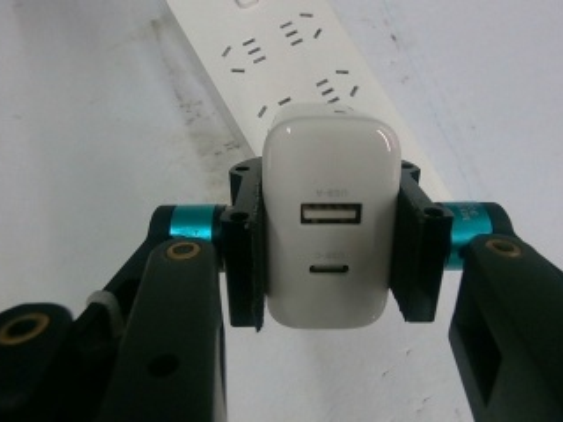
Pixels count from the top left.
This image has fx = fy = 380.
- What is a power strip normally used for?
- Plugging in several electrical devices
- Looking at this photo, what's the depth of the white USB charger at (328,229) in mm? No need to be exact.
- ~93mm
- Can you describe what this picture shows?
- A black robotic gripper holds a white USB charger above a white power strip lying on a pale surface.
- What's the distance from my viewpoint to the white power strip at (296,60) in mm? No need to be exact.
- ~224mm
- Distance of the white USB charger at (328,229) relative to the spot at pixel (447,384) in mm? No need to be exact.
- ~188mm
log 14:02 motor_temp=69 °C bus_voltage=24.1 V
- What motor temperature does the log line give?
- The log line gives a motor temperature of 69 °C.
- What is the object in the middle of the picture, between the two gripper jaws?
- It is a white charger with two USB ports.
